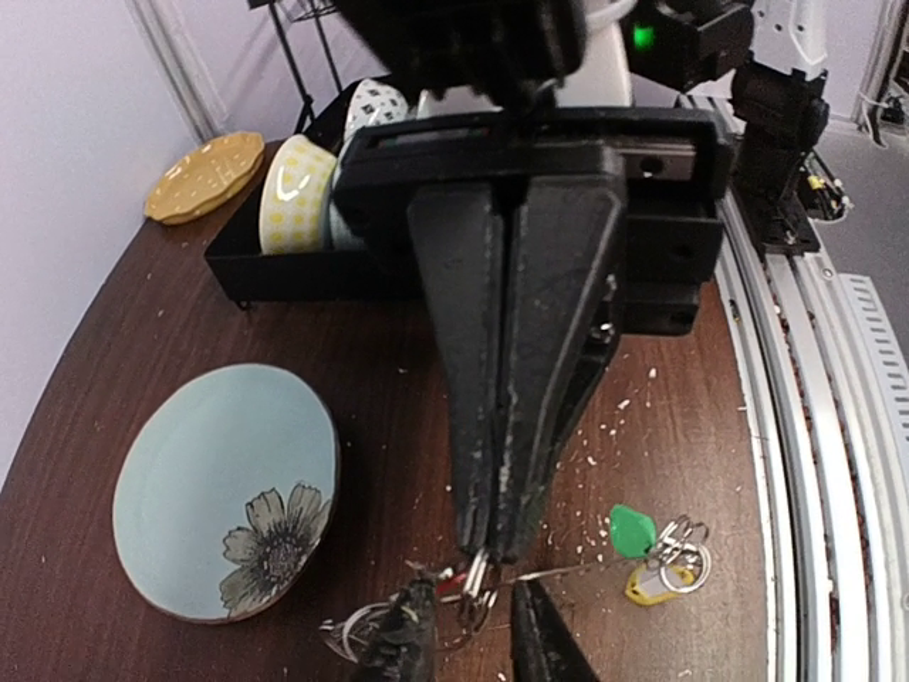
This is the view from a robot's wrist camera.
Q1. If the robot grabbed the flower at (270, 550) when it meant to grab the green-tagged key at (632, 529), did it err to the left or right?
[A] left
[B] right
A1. A

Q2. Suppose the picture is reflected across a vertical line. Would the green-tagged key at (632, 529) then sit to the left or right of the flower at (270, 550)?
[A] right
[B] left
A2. B

